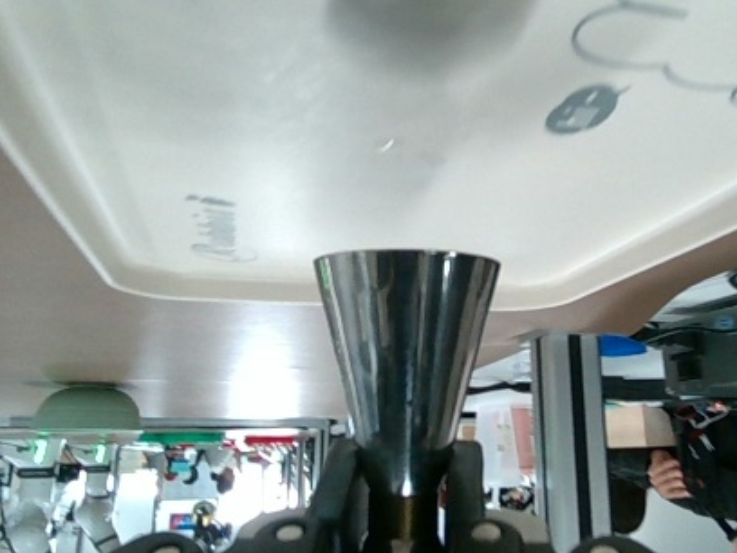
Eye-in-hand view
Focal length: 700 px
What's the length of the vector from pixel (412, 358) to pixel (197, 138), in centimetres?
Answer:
about 9.9 centimetres
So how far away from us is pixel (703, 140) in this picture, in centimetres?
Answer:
about 19.1 centimetres
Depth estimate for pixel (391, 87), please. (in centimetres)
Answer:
about 17.0 centimetres
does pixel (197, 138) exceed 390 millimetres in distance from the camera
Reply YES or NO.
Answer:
NO
